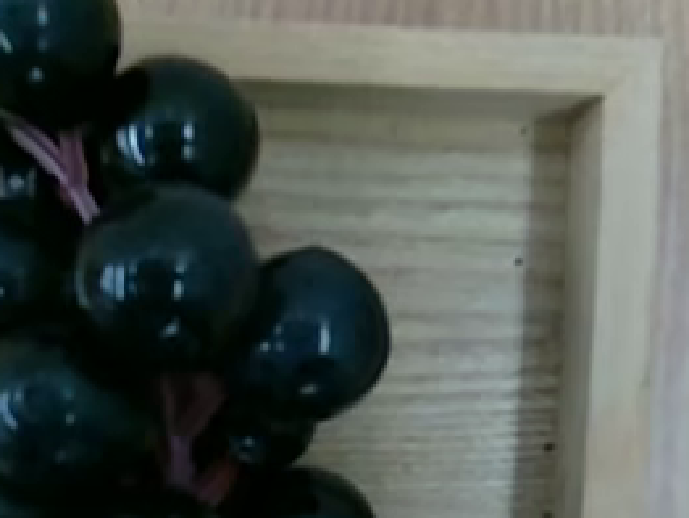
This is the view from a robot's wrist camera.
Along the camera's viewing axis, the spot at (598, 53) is 14.5 centimetres out.
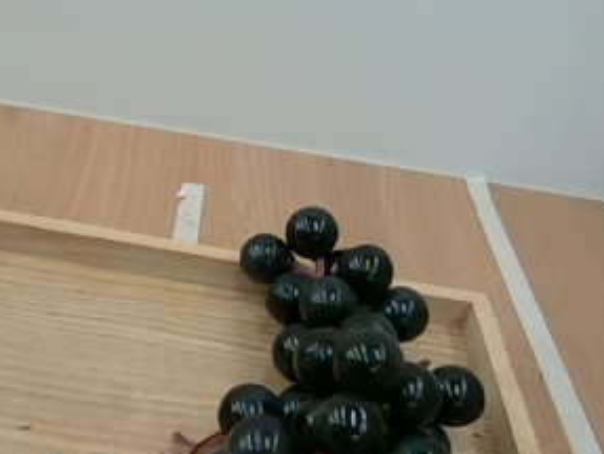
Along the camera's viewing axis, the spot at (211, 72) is 46.6 centimetres out.
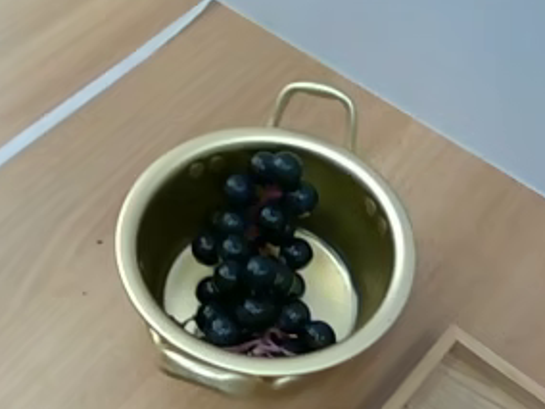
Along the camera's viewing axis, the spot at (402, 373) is 44.9 centimetres out.
